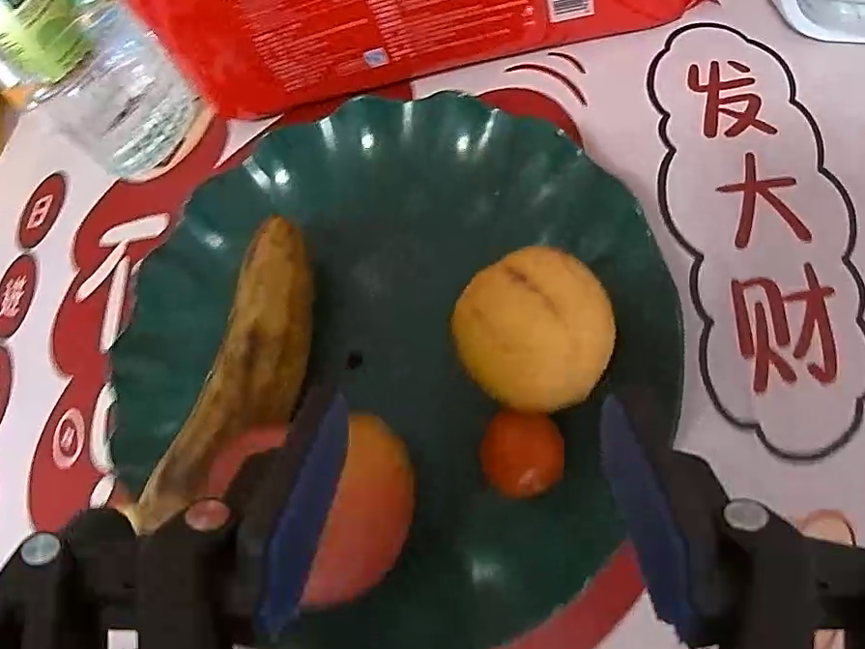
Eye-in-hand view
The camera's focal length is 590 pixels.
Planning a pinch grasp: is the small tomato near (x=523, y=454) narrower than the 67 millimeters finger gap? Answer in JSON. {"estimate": true}
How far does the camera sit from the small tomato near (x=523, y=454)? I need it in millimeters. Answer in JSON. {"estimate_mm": 180}
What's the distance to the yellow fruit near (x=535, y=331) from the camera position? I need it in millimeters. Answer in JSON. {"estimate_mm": 172}
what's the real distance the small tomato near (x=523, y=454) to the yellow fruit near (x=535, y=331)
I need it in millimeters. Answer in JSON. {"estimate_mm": 42}
